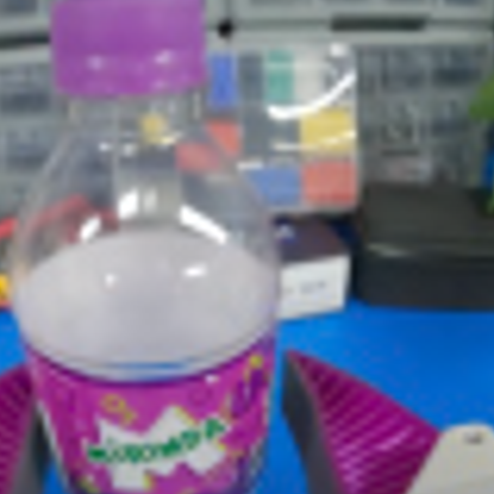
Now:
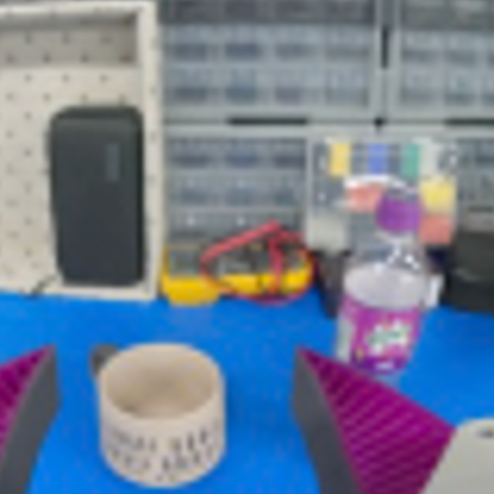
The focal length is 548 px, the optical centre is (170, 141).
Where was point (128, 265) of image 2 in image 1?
out of view
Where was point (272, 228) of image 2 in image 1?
hidden
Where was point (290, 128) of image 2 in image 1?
hidden
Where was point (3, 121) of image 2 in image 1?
out of view
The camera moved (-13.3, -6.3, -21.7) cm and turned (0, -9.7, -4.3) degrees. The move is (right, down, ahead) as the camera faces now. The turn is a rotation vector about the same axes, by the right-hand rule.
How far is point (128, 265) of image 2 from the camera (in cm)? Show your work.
Same point in image 1: out of view, so can't triangulate
Estimated depth: about 63.2 cm
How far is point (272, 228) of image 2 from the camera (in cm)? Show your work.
Same point in image 1: hidden, so can't triangulate
Estimated depth: about 67.1 cm
